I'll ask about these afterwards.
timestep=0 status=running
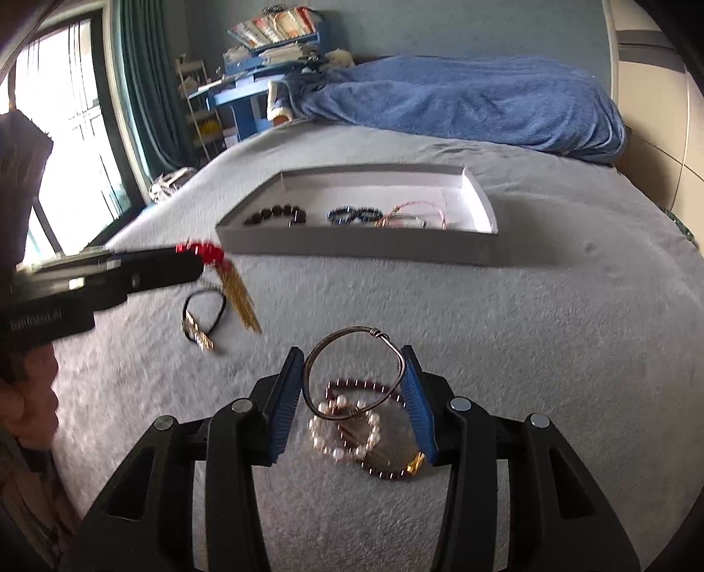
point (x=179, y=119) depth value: 1479 millimetres
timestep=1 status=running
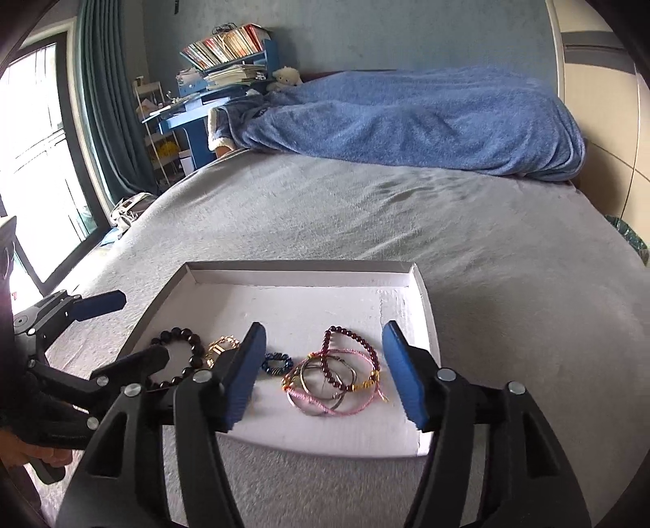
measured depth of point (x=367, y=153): 721 millimetres
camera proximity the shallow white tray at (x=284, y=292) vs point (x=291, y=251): The shallow white tray at (x=284, y=292)
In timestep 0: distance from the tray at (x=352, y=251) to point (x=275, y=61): 1346 millimetres
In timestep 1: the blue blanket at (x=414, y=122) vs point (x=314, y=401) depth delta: 459 millimetres
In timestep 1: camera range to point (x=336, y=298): 271 millimetres
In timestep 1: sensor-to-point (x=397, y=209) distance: 420 millimetres
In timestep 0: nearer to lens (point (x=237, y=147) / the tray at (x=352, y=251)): The tray at (x=352, y=251)
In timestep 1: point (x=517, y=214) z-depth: 388 millimetres
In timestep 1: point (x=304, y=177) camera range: 614 millimetres
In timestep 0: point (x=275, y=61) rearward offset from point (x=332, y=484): 836 millimetres
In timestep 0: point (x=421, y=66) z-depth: 820 millimetres
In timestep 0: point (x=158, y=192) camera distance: 1316 millimetres
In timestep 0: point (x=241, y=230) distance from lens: 262 millimetres
